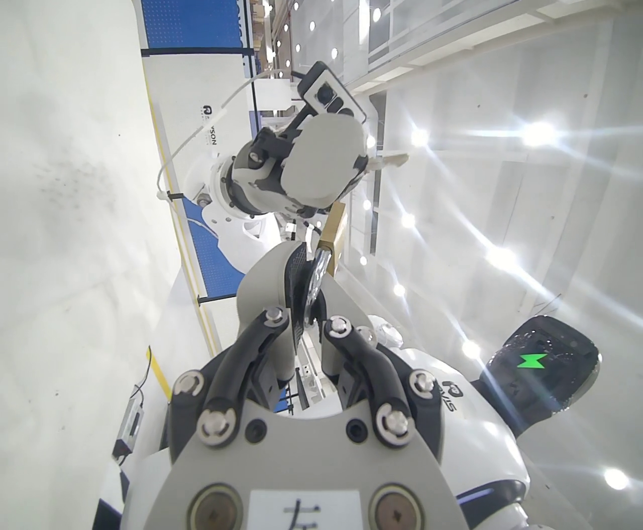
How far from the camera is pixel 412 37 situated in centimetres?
346.8

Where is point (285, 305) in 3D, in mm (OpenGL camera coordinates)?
(-12, -17, -102)

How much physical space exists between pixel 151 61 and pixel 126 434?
119.94 inches

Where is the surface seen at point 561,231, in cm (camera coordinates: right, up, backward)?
(349.1, 47.2, -313.7)

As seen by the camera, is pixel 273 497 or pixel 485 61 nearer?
pixel 273 497

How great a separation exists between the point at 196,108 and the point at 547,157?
4454 millimetres

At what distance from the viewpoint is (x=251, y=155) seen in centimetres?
16.5

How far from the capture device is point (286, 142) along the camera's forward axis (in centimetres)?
16.0

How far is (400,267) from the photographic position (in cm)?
520.7

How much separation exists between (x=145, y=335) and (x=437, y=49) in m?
4.837

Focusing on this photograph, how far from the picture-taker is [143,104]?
46.1cm

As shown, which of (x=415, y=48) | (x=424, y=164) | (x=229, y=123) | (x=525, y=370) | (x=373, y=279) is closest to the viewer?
(x=525, y=370)

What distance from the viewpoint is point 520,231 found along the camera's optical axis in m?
3.527

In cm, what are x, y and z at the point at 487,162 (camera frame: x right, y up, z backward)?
(265.5, 156.1, -350.6)

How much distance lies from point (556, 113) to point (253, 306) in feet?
15.200

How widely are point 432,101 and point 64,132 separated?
4.992m

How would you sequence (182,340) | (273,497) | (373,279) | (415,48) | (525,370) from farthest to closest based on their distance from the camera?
1. (373,279)
2. (415,48)
3. (182,340)
4. (525,370)
5. (273,497)

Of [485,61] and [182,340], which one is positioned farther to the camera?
[485,61]

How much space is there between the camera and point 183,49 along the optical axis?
84.11 inches

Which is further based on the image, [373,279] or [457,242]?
[373,279]

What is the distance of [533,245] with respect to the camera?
343.5 cm

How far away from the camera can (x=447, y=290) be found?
14.750ft

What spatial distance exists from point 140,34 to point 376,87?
4.041 metres
